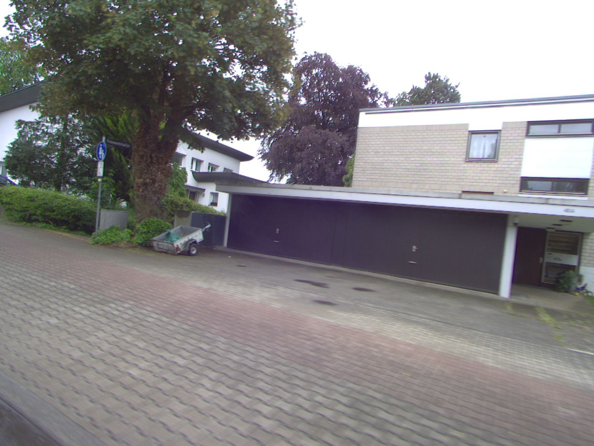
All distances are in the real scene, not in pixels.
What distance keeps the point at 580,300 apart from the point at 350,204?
308 inches

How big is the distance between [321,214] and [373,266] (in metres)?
2.57

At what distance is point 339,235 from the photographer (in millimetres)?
12679

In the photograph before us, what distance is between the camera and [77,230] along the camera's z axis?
48.1 ft

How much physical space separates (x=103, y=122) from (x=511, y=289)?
18.9 m

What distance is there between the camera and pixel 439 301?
834 cm

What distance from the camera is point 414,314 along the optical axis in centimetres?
654

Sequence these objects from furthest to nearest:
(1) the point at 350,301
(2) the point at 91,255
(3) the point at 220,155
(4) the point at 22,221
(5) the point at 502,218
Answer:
(3) the point at 220,155 → (4) the point at 22,221 → (5) the point at 502,218 → (2) the point at 91,255 → (1) the point at 350,301

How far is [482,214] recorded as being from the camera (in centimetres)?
1055

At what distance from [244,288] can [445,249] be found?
666cm

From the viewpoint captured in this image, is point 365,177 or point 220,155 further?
point 220,155

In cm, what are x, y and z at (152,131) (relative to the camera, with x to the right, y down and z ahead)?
(-478, -292, 1218)

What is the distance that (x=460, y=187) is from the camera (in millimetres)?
16008

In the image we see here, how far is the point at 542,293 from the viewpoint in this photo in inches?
485

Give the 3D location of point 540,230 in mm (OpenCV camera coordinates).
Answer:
(9592, 311, 14466)

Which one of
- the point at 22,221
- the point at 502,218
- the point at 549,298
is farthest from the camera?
the point at 22,221

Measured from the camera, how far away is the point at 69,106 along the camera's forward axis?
11.9m

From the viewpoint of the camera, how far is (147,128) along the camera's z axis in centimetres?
1235

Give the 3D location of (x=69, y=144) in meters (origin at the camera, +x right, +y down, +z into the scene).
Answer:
(-10.00, -3.30, 16.11)

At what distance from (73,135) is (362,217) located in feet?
49.9

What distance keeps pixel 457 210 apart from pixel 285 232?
603cm

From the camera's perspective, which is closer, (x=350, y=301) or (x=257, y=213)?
(x=350, y=301)

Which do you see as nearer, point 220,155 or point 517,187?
point 517,187
